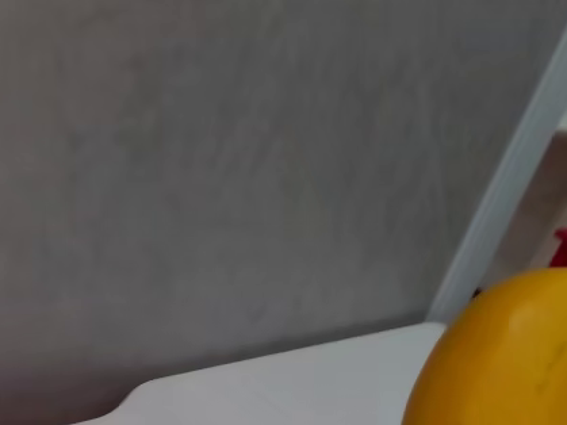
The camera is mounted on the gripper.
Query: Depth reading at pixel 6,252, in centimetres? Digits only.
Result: 49.0
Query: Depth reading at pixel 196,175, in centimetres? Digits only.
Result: 56.0
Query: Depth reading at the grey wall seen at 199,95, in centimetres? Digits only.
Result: 52.4
